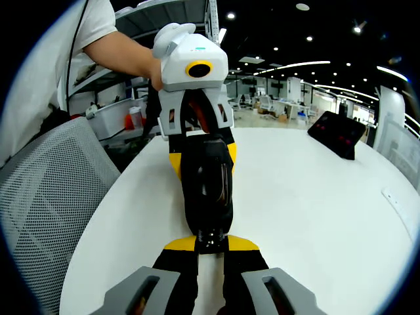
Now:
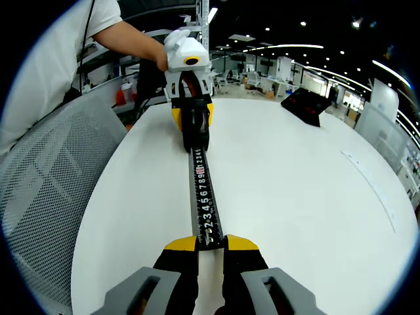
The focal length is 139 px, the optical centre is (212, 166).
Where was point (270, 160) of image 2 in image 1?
[321, 240]
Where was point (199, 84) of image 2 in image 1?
[214, 112]
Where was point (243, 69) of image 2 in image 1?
[254, 93]
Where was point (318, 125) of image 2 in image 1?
[353, 158]
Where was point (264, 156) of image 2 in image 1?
[313, 234]
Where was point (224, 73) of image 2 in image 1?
[236, 98]
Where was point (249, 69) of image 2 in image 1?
[260, 93]
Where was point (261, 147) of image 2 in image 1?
[307, 217]
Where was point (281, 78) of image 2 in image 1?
[292, 100]
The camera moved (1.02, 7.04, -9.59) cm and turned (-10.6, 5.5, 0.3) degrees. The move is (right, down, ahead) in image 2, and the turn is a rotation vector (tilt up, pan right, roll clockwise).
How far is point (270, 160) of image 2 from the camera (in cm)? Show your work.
Same point in image 1: (321, 240)
Lens distortion: too large to triangulate
Depth ≈ 22.2 cm
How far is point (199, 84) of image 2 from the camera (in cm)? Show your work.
Same point in image 1: (214, 112)
Lens distortion: too large to triangulate
Depth ≈ 25.5 cm
